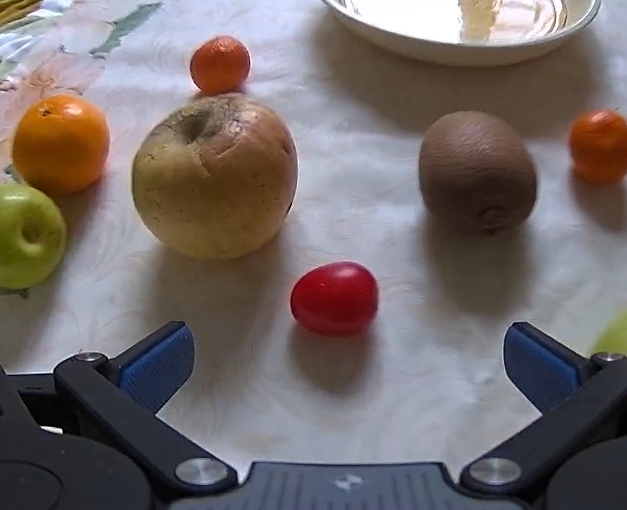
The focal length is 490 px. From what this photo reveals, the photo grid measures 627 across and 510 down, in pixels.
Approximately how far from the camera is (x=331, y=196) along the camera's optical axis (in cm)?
23.6

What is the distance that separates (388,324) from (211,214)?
8.3 centimetres

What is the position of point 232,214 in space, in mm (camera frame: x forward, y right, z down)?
(185, -30, -15)

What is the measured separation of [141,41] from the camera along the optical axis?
1.055ft

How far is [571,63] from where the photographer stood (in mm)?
264

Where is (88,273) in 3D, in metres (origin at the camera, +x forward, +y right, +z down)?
(0.231, -0.112, 0.011)

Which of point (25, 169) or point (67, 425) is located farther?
point (25, 169)

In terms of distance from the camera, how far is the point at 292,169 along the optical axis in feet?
0.659

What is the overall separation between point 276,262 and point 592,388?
161 mm

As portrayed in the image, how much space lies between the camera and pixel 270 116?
7.68 inches

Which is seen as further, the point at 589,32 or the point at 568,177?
the point at 589,32

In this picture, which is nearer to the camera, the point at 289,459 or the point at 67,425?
the point at 67,425

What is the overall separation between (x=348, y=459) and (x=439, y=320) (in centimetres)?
6.7

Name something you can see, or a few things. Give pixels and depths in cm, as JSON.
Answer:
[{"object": "red cherry tomato", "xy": [335, 299], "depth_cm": 18.7}]

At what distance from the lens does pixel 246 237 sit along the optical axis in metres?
0.196

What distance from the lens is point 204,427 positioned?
0.189 m

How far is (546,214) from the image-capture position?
0.217 meters

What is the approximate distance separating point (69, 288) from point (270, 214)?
114 mm
